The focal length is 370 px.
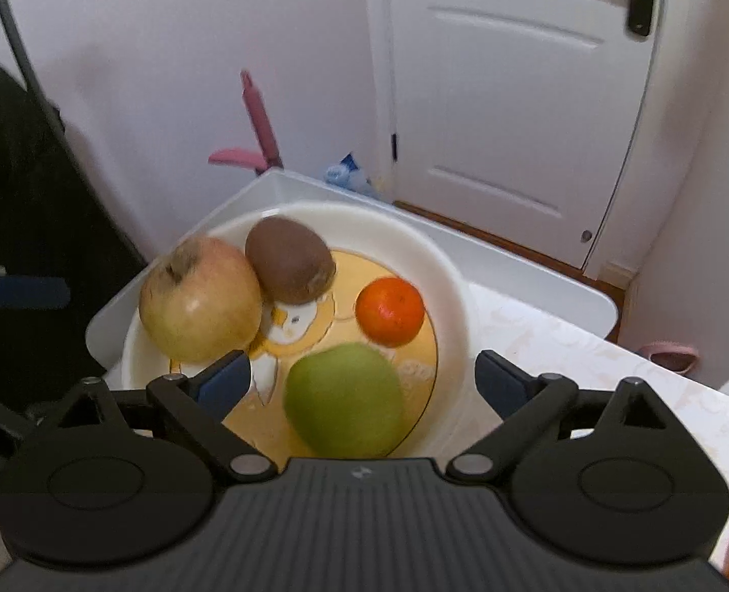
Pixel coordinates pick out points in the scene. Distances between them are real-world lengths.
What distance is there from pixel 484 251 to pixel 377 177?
1.237m

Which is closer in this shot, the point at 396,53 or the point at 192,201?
the point at 192,201

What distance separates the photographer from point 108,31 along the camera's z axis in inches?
15.88

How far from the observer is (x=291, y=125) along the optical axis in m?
0.908

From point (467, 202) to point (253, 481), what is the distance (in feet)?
4.393

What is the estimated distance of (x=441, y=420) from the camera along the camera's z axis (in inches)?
6.55

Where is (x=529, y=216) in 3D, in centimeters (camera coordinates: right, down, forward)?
(55.9, -25.9, 117.4)

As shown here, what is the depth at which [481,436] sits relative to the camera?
18.8cm

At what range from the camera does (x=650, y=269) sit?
911 millimetres

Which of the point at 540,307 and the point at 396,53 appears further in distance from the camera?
the point at 396,53

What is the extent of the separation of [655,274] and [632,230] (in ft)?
0.585

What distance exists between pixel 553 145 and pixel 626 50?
0.379m

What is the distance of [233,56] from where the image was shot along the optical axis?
2.135 feet

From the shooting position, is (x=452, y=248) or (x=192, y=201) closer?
(x=452, y=248)

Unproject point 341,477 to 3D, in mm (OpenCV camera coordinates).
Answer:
(-4, 30, 56)

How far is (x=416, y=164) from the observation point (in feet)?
4.236

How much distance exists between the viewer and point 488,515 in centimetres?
4.7

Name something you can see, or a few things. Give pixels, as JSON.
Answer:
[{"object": "green apple", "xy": [345, 400]}]
